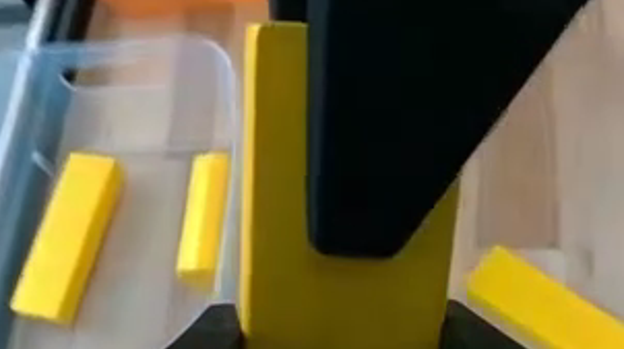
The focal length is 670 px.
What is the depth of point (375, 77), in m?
0.07
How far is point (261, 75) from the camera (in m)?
0.09
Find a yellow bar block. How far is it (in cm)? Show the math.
Pixel: (211, 168)
Opposite edges: (194, 286), (212, 153)
Size in the image = sqrt((212 - 194)^2 + (286 - 153)^2) = 134 px
Actual size ≈ 6.7 cm
Distance = focal length * actual size / size in the image = 670 * 6.7 / 134 = 33.5 cm
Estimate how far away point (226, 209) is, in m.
0.33
